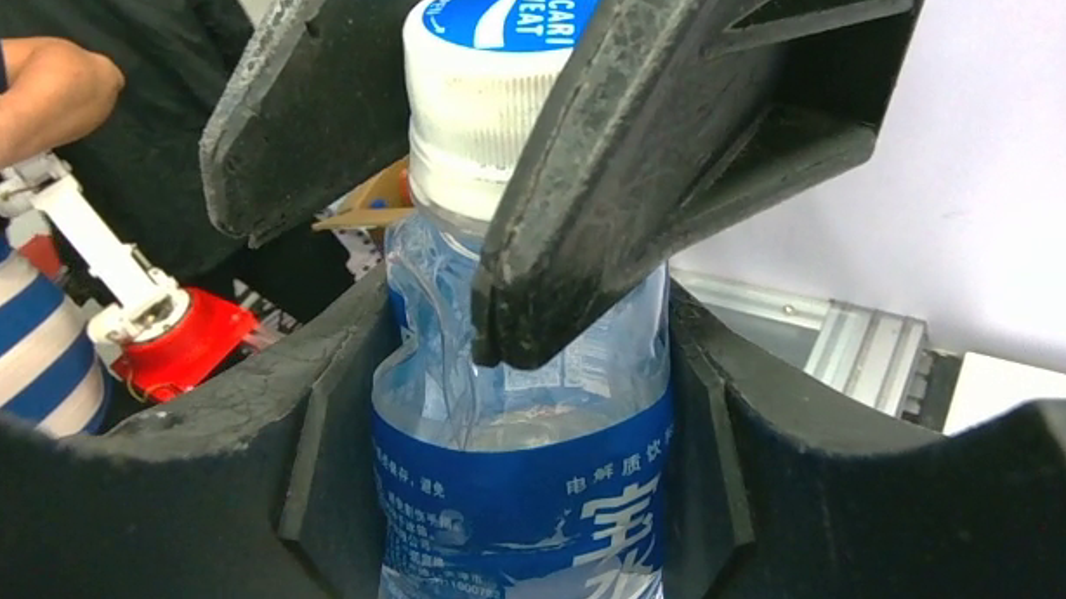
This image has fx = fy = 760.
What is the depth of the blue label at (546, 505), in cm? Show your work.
True span: about 3.8 cm
Endpoints: (387, 517), (663, 497)
Span in the image = sqrt((663 - 387)^2 + (517 - 497)^2) = 277 px
Depth = focal length * true span / span in the image = 760 * 3.8 / 277 = 10.4 cm
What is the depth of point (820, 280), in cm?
76.5
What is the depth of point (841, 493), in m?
0.05
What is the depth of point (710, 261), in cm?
85.0
